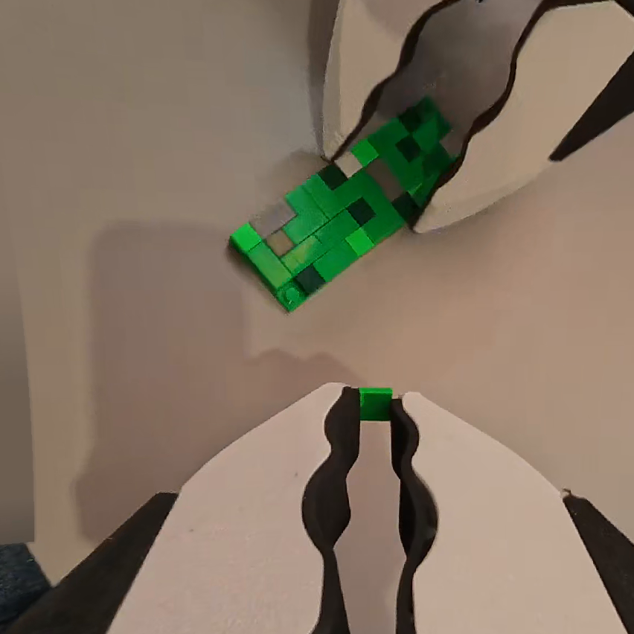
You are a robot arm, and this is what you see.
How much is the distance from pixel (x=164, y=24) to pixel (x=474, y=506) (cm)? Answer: approx. 21.8 cm
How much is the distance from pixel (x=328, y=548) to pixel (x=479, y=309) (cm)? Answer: approx. 14.9 cm
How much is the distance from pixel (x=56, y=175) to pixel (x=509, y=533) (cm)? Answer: approx. 19.3 cm
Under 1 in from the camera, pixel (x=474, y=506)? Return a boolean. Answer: false
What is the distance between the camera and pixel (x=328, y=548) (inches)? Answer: approx. 4.1 in
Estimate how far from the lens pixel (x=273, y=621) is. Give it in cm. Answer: approx. 6.8 cm
